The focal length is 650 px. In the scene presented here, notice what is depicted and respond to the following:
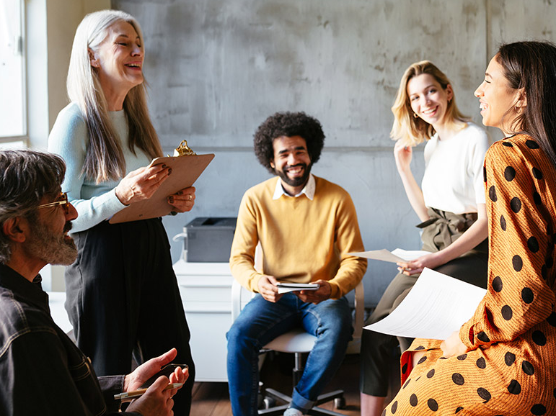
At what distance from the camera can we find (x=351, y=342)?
12.9 ft

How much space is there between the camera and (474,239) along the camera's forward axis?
275cm

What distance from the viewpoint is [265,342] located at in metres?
2.87

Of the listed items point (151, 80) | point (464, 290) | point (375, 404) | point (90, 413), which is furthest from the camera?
point (151, 80)

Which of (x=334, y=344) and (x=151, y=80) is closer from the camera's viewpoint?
(x=334, y=344)

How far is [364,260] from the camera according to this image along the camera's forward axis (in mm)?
3093

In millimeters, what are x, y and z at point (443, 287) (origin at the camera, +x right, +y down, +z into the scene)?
(525, 252, 2039)

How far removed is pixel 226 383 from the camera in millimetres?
3584

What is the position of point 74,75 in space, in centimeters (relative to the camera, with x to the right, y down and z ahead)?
(-69, -45, 220)

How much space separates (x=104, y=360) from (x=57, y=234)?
777mm

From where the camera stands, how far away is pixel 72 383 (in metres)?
1.25

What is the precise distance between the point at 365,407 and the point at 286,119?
1.41m

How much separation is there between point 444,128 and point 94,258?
5.64 ft

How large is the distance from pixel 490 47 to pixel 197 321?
2322mm

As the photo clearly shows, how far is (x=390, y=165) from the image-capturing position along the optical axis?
394 centimetres

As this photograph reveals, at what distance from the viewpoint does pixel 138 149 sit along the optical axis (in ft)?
7.58

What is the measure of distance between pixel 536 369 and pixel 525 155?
508 millimetres

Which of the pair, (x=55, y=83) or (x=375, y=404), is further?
(x=55, y=83)

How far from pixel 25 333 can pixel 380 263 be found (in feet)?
9.82

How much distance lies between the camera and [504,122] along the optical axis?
1.70 m

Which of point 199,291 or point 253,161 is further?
point 253,161

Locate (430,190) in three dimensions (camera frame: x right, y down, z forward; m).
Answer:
(0.70, -0.08, 2.96)

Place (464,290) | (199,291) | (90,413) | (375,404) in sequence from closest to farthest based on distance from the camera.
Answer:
(90,413)
(464,290)
(375,404)
(199,291)
